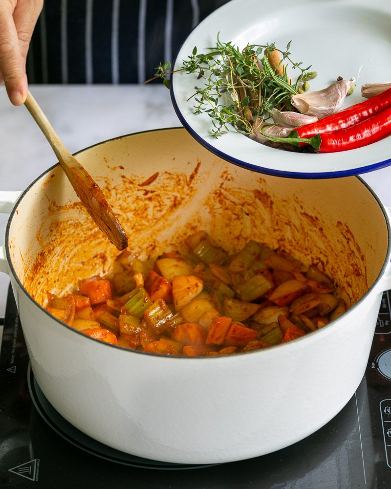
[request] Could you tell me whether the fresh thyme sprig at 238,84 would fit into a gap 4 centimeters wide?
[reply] no
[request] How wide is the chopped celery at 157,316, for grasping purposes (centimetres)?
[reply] roughly 2.1 centimeters
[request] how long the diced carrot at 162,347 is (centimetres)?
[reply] roughly 2.5 centimeters
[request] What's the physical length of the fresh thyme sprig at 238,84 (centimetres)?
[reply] roughly 10.0 centimeters
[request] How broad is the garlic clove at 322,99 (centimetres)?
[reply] roughly 1.7 centimeters
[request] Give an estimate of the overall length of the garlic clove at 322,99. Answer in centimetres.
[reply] roughly 4.2 centimeters
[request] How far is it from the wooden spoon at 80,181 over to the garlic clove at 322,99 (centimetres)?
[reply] roughly 16.8 centimeters
